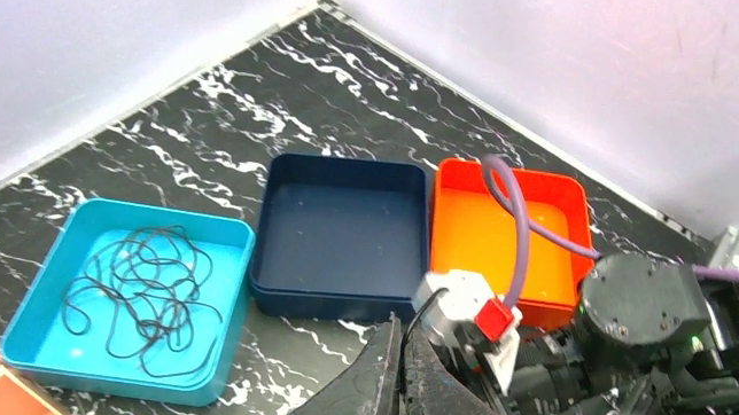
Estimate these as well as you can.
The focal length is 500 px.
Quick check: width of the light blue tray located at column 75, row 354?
Approx. 7.6 inches
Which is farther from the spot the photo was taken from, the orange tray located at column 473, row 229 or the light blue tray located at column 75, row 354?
The orange tray
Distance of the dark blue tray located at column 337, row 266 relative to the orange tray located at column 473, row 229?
Approx. 7.0 inches
